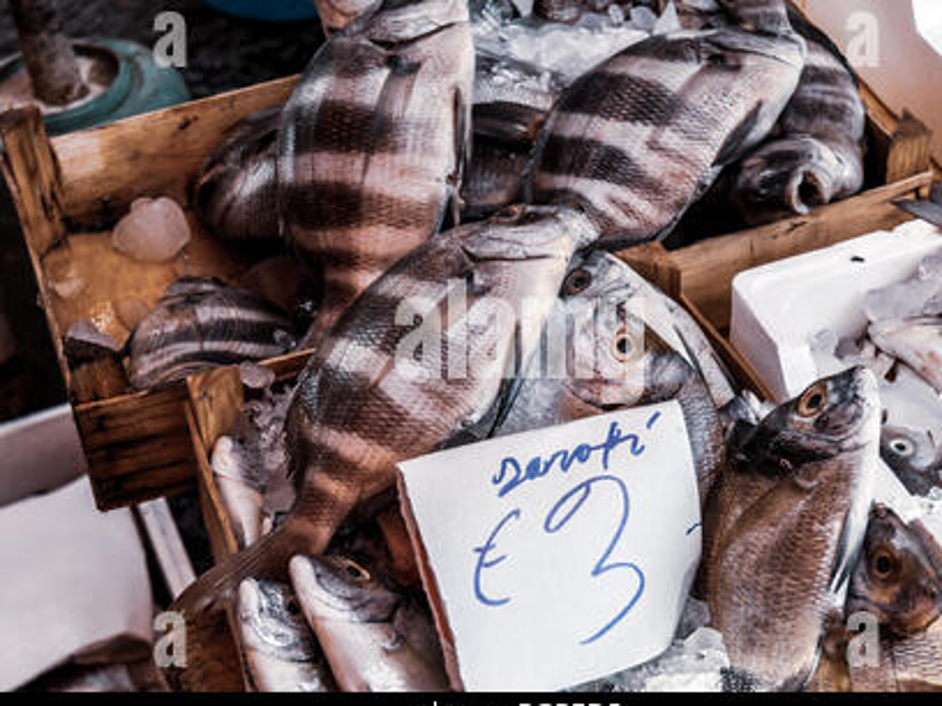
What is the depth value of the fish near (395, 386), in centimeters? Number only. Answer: 92.6
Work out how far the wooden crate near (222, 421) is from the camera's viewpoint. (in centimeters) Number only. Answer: 104.6
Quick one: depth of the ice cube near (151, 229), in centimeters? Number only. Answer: 129.4
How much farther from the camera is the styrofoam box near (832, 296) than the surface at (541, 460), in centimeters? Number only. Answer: 19.0
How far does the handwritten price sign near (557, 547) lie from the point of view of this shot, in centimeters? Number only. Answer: 88.5
